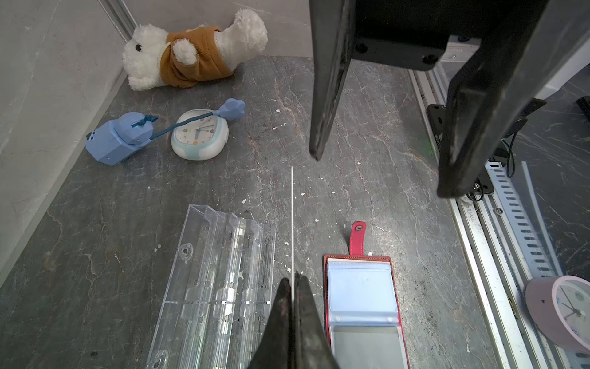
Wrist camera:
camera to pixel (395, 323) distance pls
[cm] approximately 28.2 centimeters
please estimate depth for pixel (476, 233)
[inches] approximately 13.6 inches
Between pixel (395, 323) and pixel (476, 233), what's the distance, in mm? approximately 203 millimeters
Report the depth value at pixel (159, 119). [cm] approximately 44.7 centimeters
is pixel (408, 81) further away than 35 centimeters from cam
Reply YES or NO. YES
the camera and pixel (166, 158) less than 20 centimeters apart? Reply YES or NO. NO
